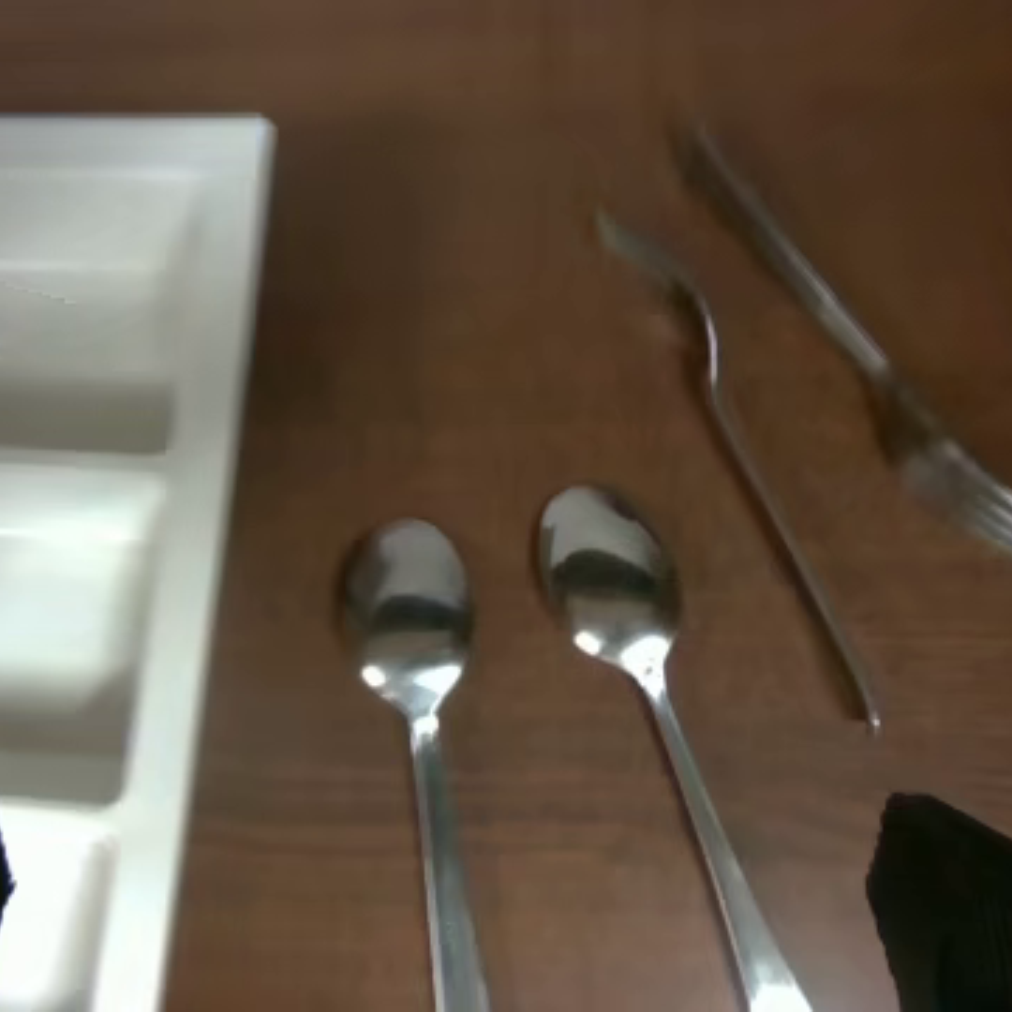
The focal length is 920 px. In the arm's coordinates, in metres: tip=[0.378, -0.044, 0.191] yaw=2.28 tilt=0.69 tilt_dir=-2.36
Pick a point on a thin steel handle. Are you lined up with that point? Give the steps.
Thin steel handle: at (456, 971)
Going straight down, the gripper lands at: (471, 773)
Error right in the image ≈ -0.005 m
Error up in the image ≈ -0.059 m
Image right, in the arm's axes = (cos(yaw), sin(yaw)) = (cos(2.28), sin(2.28)) = (-0.651, 0.759)
Image up, in the arm's axes = (-sin(yaw), cos(yaw)) = (-0.759, -0.651)
Move = error right · image right + error up · image up = -0.005 · (-0.651, 0.759) + (-0.059) · (-0.759, -0.651) = (0.048, 0.035) m
New position = tip + move = (0.378, -0.044) + (0.048, 0.035) = (0.426, -0.009) m
Length of the move = √(0.048² + 0.035²) = 0.059 m
Lined up (within 0.02 m)? 0.059 ≥ 0.02, so no
